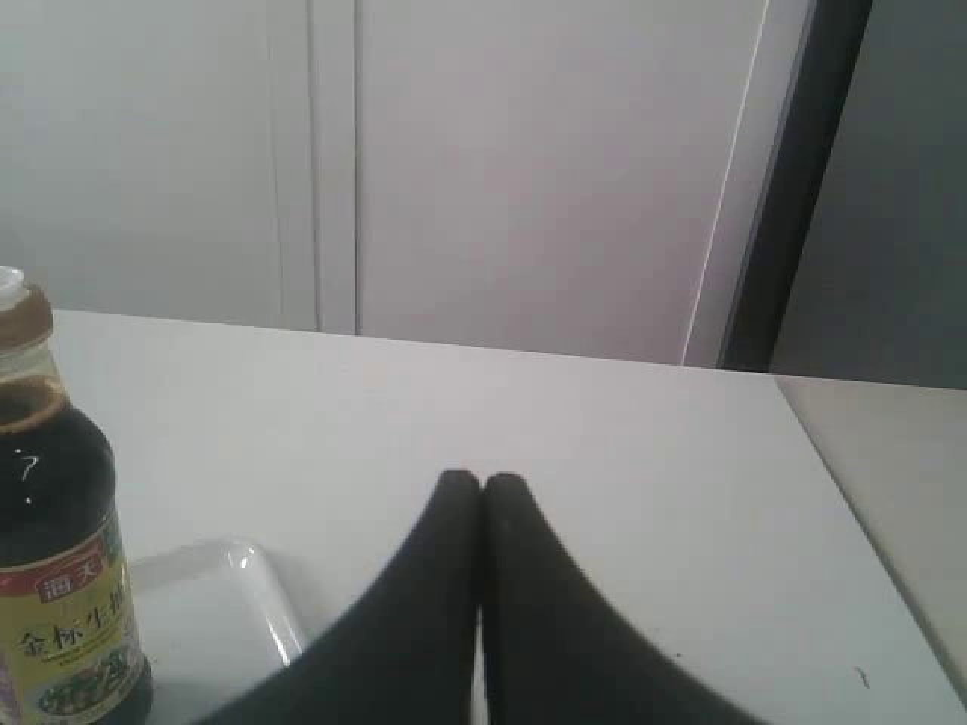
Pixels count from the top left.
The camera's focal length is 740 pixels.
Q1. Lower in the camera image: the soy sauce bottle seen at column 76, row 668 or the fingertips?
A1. the soy sauce bottle seen at column 76, row 668

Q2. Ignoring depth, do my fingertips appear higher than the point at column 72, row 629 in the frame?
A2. yes

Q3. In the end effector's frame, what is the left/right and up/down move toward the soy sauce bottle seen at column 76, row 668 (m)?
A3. left: 0.166 / down: 0.168

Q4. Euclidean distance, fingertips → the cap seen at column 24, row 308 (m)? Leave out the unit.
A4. 0.223

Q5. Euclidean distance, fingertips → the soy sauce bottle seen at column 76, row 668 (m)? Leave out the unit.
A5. 0.277

